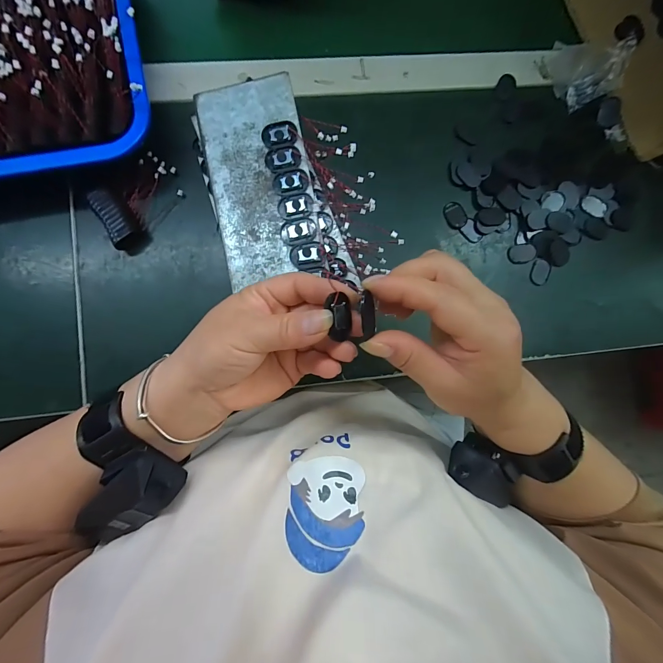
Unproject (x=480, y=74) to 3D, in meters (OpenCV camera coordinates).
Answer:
(0.159, -0.275, 0.357)

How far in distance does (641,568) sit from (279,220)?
0.34m

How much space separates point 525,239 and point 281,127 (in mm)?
270

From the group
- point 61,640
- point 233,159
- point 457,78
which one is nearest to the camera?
point 61,640

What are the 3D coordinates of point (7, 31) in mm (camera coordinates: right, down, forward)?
(-248, -229, 255)

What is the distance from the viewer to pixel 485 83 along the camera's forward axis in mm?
359

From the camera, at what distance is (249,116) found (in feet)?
0.89

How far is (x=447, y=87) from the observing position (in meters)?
0.35

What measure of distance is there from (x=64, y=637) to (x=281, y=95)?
13.76 inches

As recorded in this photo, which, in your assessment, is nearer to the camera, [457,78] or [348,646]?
[348,646]

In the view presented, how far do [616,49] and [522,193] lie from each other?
16.5 cm

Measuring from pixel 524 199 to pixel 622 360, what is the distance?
3.543ft

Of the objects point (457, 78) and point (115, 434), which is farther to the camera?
point (457, 78)

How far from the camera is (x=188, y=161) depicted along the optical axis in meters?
0.33

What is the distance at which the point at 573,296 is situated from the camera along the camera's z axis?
36.9 centimetres

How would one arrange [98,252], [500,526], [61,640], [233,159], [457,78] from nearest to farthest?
[61,640] → [500,526] → [233,159] → [98,252] → [457,78]

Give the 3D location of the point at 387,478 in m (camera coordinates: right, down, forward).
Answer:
(0.038, 0.100, 0.227)

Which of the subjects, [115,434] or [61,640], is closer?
[61,640]

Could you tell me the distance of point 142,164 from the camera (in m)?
0.32

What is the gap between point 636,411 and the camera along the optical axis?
1.12 m

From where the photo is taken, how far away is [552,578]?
0.614ft

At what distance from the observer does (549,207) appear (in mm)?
352

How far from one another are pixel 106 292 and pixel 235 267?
0.15m
